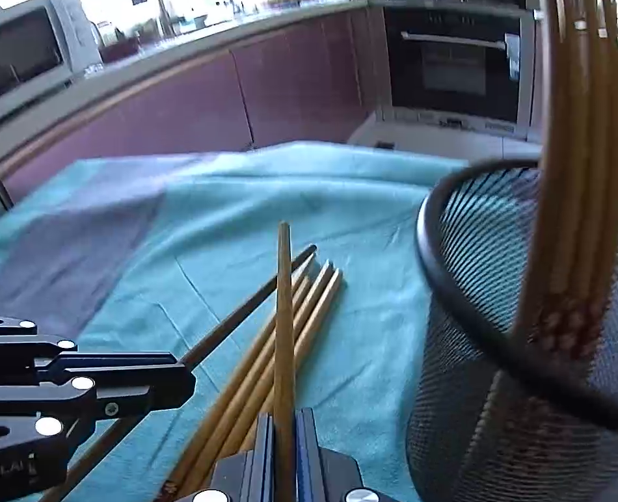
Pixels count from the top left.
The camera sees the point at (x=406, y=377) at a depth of 0.160 m.
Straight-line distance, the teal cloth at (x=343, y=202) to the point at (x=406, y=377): 0.135 m.
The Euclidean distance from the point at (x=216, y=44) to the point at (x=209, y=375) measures 1.010 m.
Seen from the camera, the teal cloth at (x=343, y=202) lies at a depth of 0.263 m.
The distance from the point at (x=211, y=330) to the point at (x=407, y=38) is 2.310 m.
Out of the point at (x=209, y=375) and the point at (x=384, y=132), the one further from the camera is the point at (x=384, y=132).
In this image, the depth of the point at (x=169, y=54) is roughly 0.799 m.
